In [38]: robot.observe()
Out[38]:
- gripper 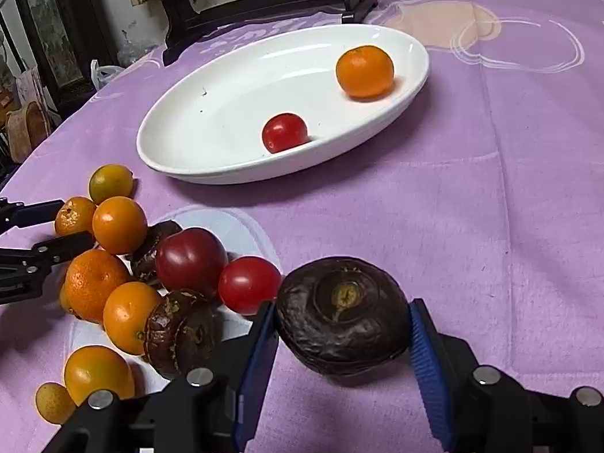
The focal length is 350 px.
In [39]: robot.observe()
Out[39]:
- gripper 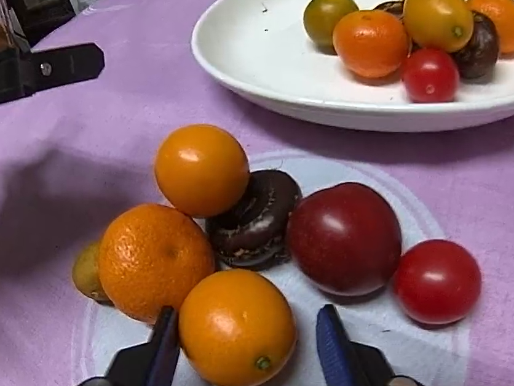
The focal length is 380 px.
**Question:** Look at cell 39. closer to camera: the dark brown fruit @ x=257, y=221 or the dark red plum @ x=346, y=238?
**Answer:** The dark red plum

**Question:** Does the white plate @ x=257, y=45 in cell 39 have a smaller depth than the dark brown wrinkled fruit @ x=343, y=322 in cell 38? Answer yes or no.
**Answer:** No

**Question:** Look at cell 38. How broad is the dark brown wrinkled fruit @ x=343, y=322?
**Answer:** About 1.7 inches

